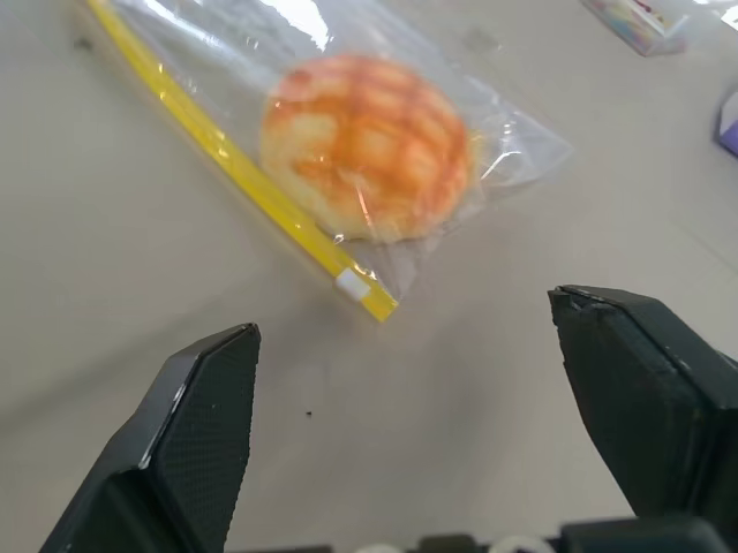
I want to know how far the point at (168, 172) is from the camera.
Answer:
That's 0.162 m.
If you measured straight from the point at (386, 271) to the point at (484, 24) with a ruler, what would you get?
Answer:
Somewhere around 0.231 m.
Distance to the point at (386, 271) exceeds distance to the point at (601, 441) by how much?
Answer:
That's about 0.087 m.
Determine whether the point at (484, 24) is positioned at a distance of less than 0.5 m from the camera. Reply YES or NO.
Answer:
YES.
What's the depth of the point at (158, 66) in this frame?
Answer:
Somewhere near 0.185 m.
